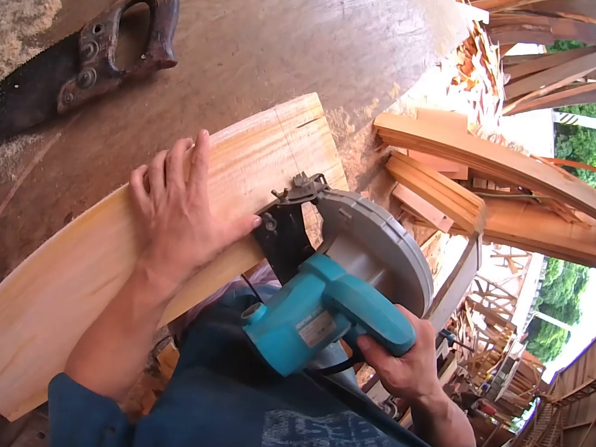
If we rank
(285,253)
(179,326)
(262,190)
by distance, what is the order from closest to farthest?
1. (262,190)
2. (285,253)
3. (179,326)

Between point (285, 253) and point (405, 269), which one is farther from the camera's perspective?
point (285, 253)

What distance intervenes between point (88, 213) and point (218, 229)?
157mm

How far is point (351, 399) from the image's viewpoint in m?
0.260

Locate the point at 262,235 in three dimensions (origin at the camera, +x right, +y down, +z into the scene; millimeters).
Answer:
(-47, 15, 369)

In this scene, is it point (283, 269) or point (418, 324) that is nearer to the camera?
point (418, 324)

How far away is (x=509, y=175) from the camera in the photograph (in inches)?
48.41

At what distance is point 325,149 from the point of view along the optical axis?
39.2 centimetres

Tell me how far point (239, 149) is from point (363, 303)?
0.737ft

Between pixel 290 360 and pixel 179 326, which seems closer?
pixel 290 360

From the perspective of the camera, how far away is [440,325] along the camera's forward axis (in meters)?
1.153

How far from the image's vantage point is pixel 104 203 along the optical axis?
254mm

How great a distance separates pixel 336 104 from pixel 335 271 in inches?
11.45

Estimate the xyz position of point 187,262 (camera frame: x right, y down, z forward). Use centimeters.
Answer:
(-11.4, 4.0, 26.8)

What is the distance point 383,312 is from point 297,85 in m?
0.345

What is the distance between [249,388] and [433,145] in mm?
1488

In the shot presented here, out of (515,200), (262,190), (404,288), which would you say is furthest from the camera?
(515,200)

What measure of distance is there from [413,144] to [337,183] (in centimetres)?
132.0

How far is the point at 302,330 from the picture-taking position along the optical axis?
0.898 ft

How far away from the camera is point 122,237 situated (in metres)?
0.268

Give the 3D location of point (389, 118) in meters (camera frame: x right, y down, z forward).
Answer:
(0.606, -0.691, 1.655)

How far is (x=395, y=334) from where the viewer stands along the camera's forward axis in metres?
0.227

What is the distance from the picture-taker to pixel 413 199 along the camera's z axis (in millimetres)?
1731
